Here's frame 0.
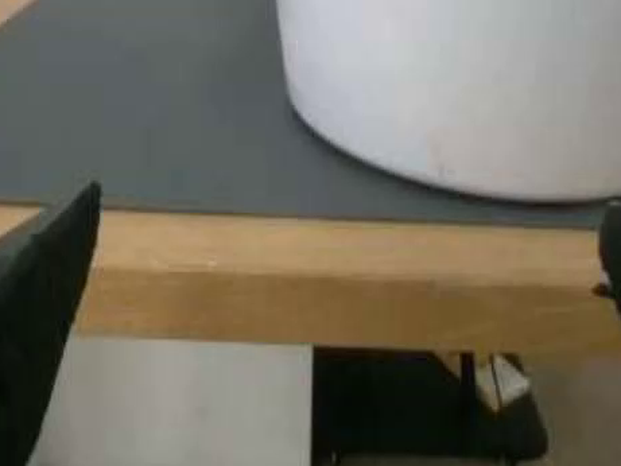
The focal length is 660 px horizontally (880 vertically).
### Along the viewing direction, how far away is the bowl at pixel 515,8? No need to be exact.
Around 212 mm

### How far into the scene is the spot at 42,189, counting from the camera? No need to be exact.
Around 254 mm

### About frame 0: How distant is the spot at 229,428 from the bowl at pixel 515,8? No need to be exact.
Around 993 mm

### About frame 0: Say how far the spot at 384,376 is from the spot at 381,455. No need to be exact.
Around 140 mm

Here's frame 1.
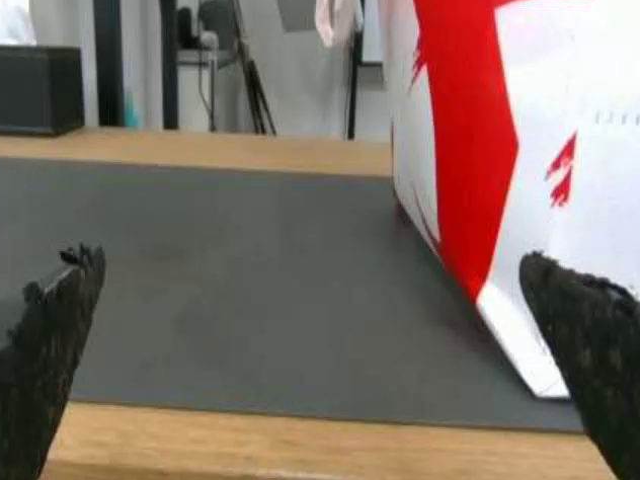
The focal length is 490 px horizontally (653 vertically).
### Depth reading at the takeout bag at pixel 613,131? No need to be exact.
Around 212 mm

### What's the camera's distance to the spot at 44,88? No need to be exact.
Around 667 mm

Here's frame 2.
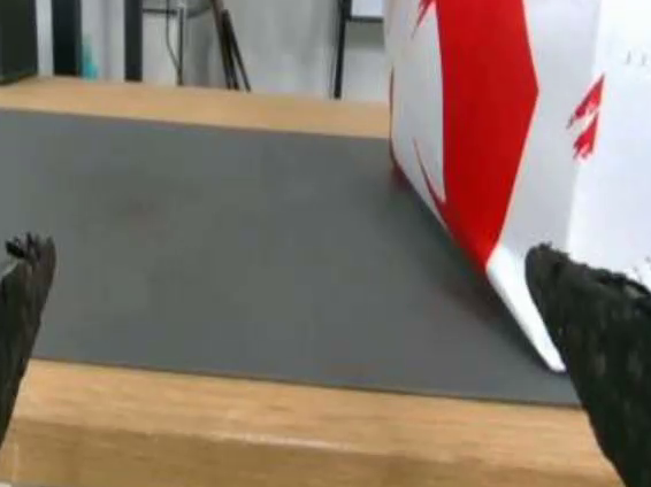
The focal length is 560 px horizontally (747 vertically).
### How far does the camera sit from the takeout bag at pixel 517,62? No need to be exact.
Around 249 mm

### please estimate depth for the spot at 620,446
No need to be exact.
Around 103 mm

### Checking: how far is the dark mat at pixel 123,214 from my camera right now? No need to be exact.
Around 346 mm

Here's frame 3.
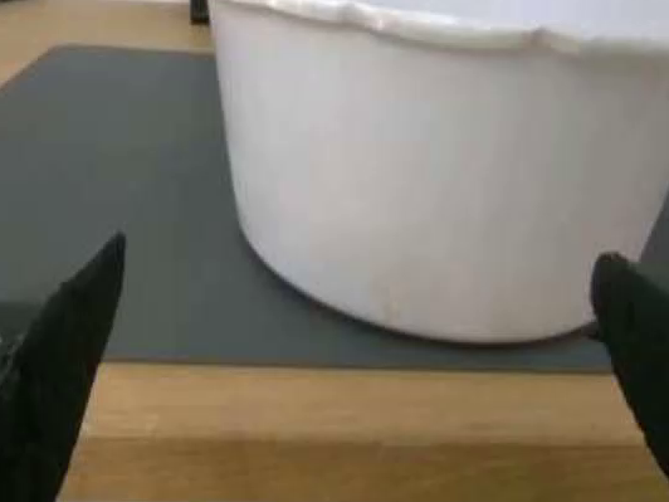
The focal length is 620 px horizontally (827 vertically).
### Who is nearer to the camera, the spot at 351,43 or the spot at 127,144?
The spot at 351,43

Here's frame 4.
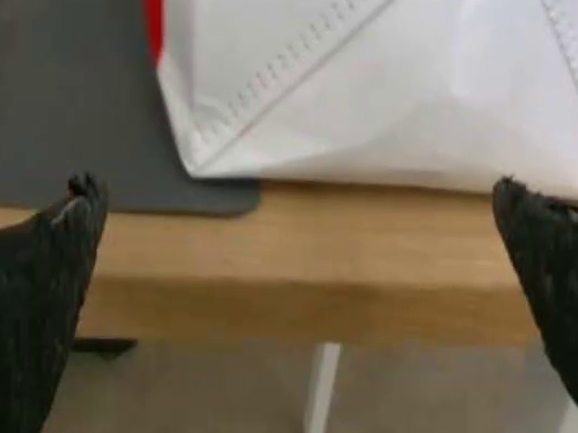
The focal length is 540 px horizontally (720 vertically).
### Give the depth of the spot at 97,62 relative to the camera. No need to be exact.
Around 298 mm

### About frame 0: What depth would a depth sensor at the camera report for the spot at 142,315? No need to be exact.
Around 230 mm

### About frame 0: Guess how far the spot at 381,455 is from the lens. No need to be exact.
Around 1275 mm

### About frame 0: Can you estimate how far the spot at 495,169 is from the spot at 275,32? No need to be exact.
Around 210 mm

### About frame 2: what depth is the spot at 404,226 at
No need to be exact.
Around 377 mm

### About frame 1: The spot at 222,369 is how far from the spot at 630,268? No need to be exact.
Around 182 mm

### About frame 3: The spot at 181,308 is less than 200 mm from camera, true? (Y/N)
N

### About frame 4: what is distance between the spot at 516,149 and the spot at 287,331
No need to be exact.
Around 113 mm

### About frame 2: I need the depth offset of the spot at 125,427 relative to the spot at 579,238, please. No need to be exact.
Around -51 mm

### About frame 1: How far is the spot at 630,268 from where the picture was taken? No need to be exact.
Around 220 mm

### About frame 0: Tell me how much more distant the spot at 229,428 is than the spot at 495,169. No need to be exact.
Around 892 mm

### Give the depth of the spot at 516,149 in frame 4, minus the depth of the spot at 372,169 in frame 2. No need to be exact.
-269 mm

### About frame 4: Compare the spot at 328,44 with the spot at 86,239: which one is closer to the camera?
The spot at 86,239

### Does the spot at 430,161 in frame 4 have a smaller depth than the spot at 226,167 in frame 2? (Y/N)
Y

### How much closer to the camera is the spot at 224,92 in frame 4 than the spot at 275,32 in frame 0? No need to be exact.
203 mm

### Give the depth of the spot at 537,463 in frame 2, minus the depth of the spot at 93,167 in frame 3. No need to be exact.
-142 mm

